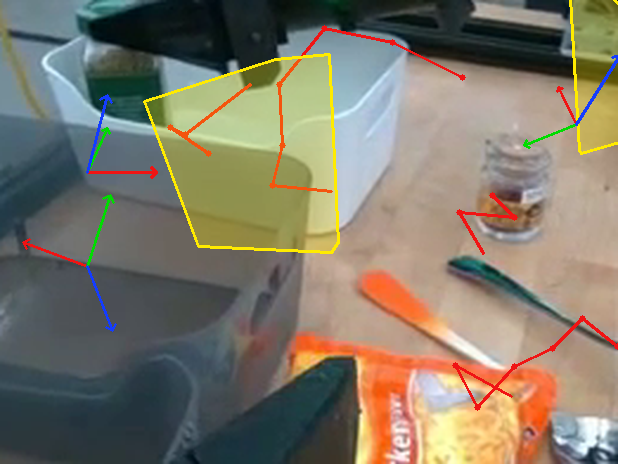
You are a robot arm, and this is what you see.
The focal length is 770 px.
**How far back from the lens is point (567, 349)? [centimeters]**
From where the picture was taken, point (567, 349) is about 37.2 cm away.

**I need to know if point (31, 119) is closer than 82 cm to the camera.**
yes

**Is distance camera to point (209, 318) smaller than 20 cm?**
no

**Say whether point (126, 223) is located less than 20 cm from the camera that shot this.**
no

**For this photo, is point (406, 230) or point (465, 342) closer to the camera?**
Comparing point (406, 230) with point (465, 342), the nearer to the camera is point (465, 342).

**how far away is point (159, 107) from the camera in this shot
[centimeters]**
The z-distance from the camera to point (159, 107) is 48.2 cm.

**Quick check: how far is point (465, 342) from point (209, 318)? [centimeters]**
The real-world distance between point (465, 342) and point (209, 318) is approximately 12.9 cm.

